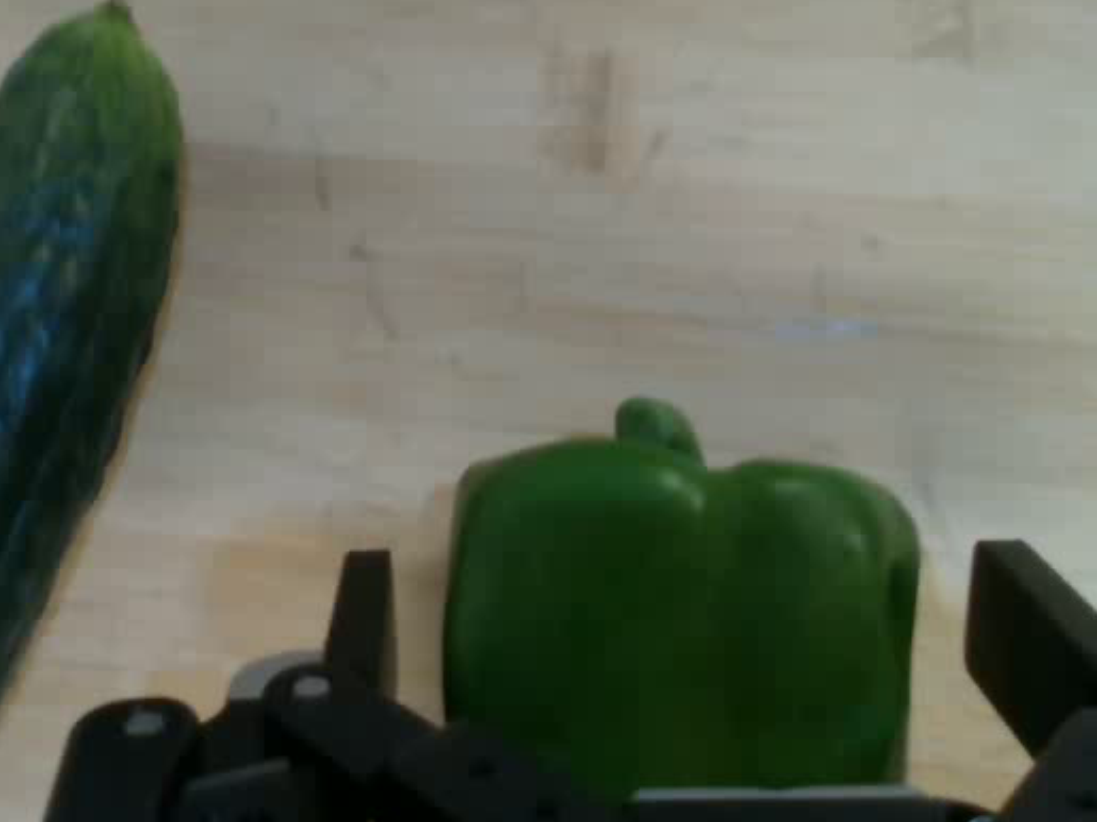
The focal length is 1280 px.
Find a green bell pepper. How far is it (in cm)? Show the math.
Location: (663, 620)
Edges: (449, 586), (912, 619)
Apparent size = sqrt((912 - 449)^2 + (619 - 586)^2) = 464 px
Actual size ≈ 5.9 cm
Distance = focal length * actual size / apparent size = 1280 * 5.9 / 464 = 16.3 cm
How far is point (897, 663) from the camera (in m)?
0.16
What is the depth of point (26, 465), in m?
0.21
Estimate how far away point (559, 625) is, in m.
0.16
